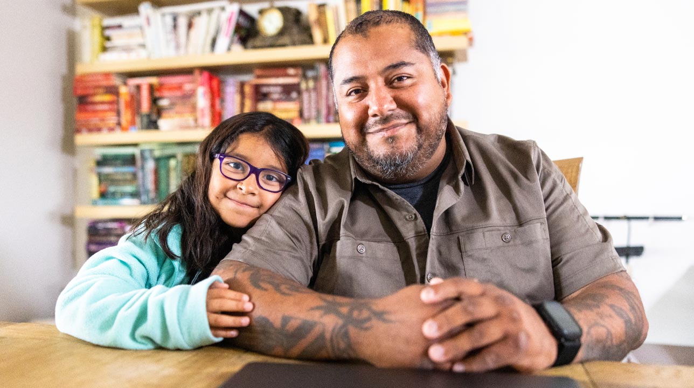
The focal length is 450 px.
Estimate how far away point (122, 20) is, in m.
2.654
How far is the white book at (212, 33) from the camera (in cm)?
253.7
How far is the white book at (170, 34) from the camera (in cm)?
259.0
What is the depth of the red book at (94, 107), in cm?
267.6
